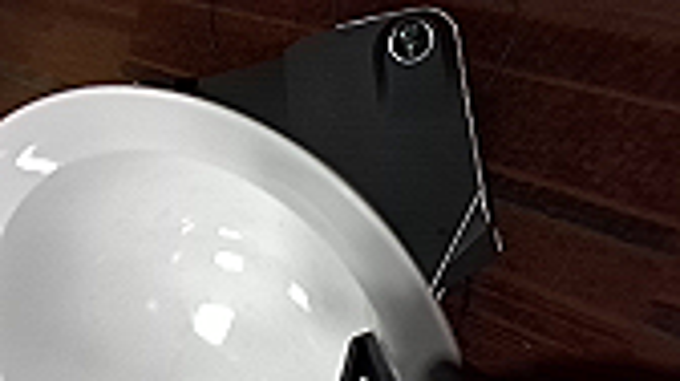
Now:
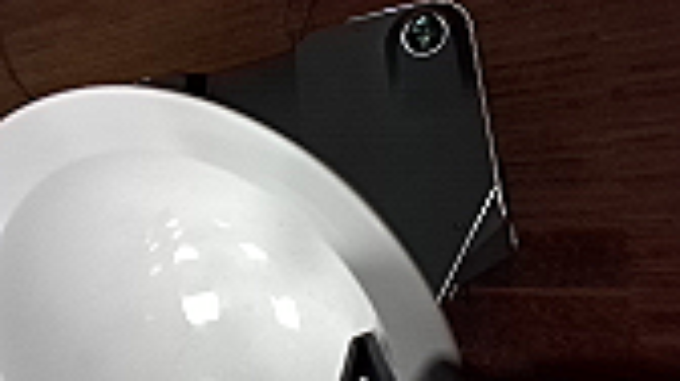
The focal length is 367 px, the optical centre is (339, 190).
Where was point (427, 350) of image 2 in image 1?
moved
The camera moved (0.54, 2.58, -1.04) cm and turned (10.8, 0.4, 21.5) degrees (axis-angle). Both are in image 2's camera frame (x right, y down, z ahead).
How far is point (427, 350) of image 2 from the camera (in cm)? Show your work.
Same point in image 1: it moved, so can't triangulate
Depth by eye: about 11.1 cm
